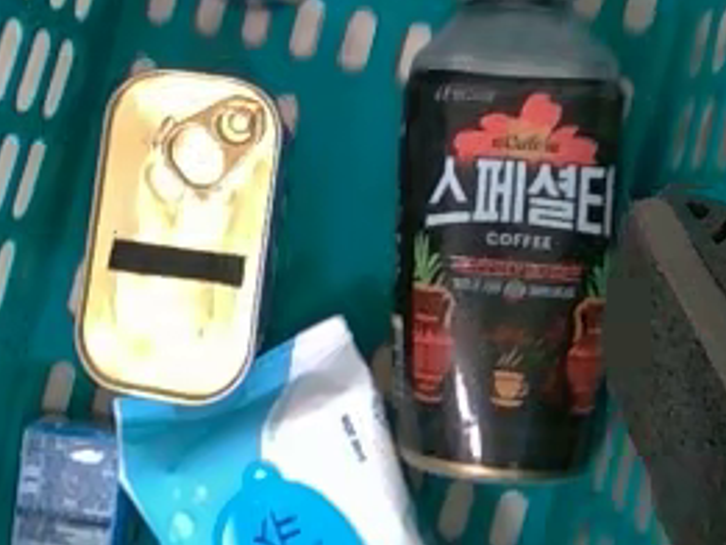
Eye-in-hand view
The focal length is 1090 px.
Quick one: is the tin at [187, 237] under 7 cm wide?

Yes.

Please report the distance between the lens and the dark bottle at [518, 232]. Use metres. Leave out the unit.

0.305

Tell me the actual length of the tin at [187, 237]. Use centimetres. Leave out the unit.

10.0

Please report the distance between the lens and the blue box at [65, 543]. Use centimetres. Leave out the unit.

35.6

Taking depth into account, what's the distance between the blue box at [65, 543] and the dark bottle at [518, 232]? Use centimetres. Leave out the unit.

18.2

